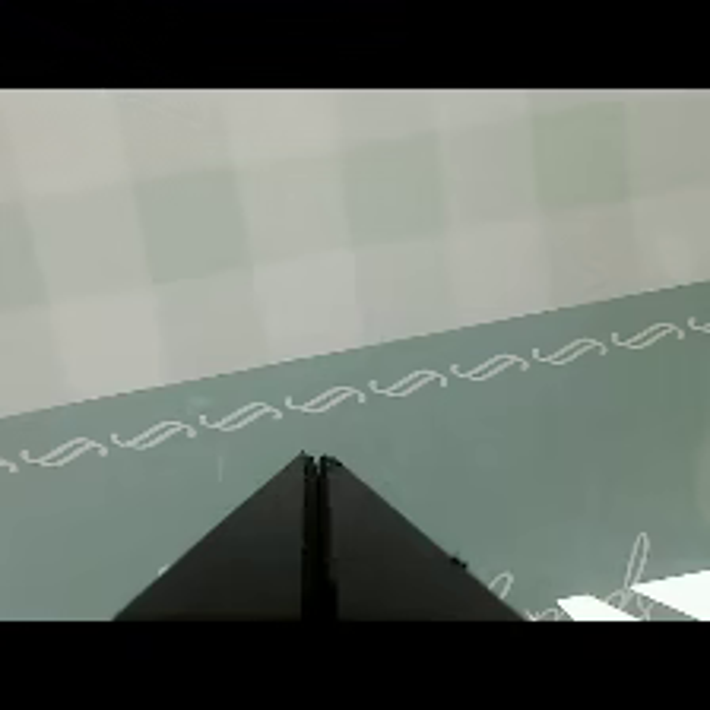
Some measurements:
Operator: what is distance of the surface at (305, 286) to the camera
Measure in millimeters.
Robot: 303 mm from the camera.
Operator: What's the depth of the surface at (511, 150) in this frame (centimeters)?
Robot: That's 30.5 cm.
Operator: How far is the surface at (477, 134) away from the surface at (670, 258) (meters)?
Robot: Roughly 0.099 m in a straight line.
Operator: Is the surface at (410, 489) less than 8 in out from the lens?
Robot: Nope
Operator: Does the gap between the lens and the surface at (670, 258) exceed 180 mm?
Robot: Yep
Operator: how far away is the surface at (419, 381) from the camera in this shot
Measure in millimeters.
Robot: 315 mm from the camera.
